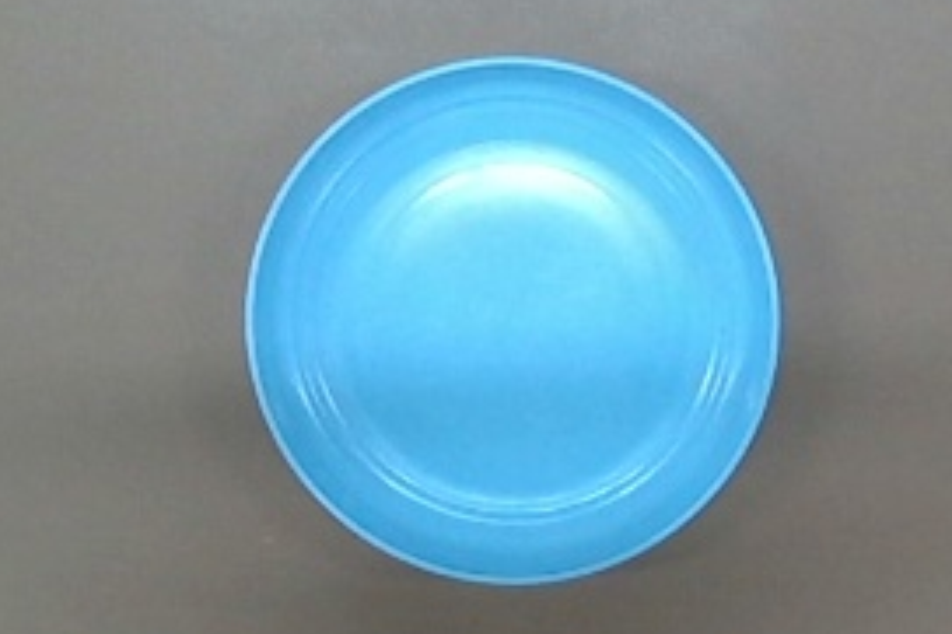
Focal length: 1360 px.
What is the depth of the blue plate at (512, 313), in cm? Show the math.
Real size ≈ 19.7 cm
Opposite edges: (279, 203), (751, 440)
Size in the image = √((751 − 279)² + (440 − 203)²) = 528 px
Depth = focal length × real size ÷ size in the image = 1360 × 19.7 ÷ 528 = 50.7 cm
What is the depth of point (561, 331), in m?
0.52
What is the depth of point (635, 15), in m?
0.51
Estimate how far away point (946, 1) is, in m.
0.51
